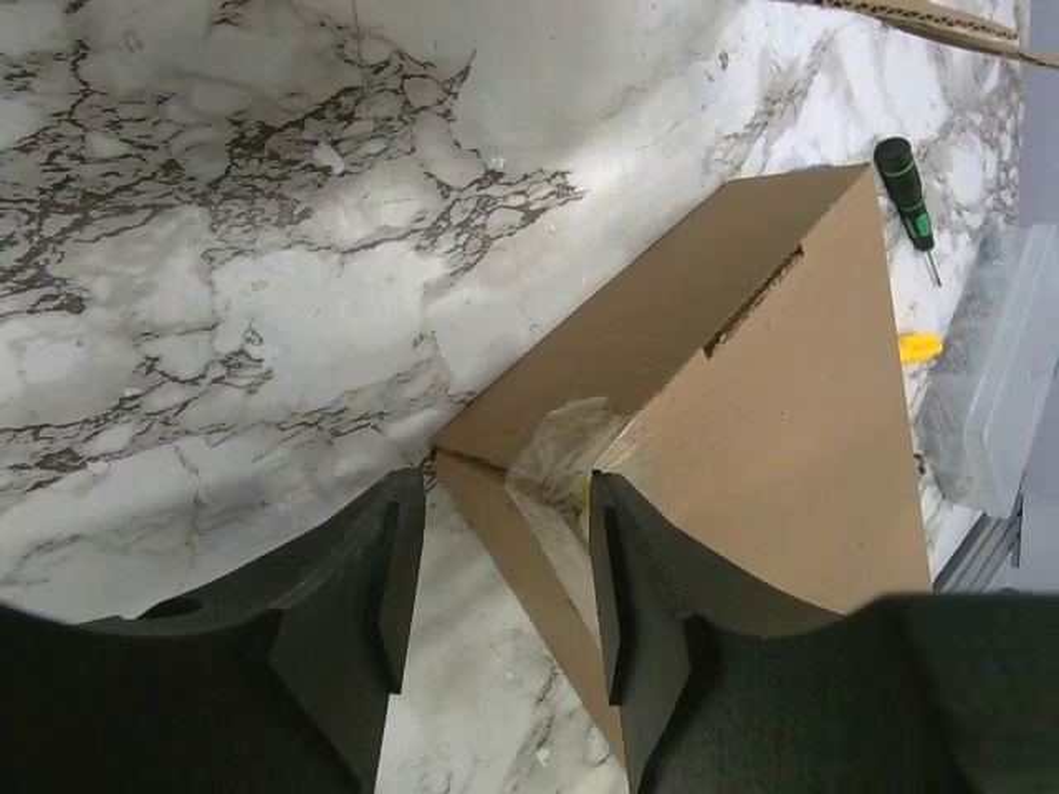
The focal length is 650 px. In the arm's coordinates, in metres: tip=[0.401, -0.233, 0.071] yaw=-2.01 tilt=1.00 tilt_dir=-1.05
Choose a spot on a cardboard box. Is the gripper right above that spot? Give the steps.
Cardboard box: pixel (745, 339)
Spot straight below the gripper: (391, 455)
Error right in the picture ≈ 0.082 m
Error up in the picture ≈ 0.032 m
Picture right, in the arm's axes = (cos(yaw), sin(yaw)) = (cos(-2.01), sin(-2.01)) = (-0.425, -0.905)
Picture up, in the arm's axes = (-sin(yaw), cos(yaw)) = (0.905, -0.425)
Move = error right × picture right + error up × picture up = 0.082 × (-0.425, -0.905) + 0.032 × (0.905, -0.425) = (-0.006, -0.088) m
New position = tip + move = (0.401, -0.233) + (-0.006, -0.088) = (0.395, -0.321) m
Length of the move = √((-0.006)² + (-0.088)²) = 0.088 m
Lined up (within 0.02 m)? 0.088 ≥ 0.02, so no
